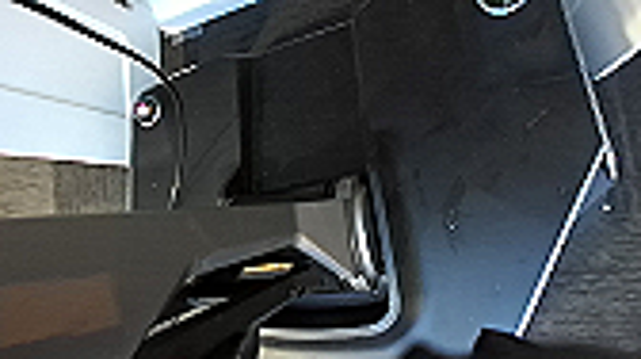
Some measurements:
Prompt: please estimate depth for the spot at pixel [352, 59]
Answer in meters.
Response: Roughly 0.487 meters.

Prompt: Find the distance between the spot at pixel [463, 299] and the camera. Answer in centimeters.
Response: It's 35.1 centimeters away.

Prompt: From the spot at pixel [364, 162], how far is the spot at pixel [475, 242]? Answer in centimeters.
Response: Somewhere around 16.3 centimeters.

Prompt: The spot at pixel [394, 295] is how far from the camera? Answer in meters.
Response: I'd say 0.355 meters.

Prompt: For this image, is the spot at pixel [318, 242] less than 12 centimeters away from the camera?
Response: No.

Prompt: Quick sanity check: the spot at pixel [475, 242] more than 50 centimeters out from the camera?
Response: No.

